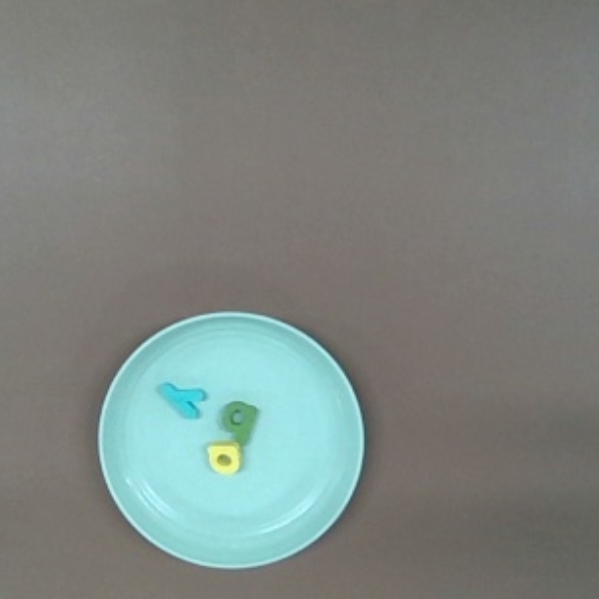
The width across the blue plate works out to 19.8 centimetres.
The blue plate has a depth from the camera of 59.6 centimetres.
